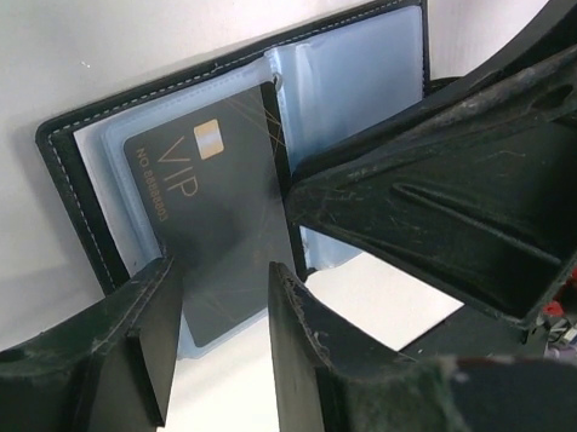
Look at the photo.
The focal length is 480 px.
- If this photo were printed mirror-reversed across a two-page spread, which page would the black bifold card holder at (x=177, y=165) be on, left or right?
- right
- Would you need to add to the black bifold card holder at (x=177, y=165)'s x-coordinate to reach the centre's x?
- yes
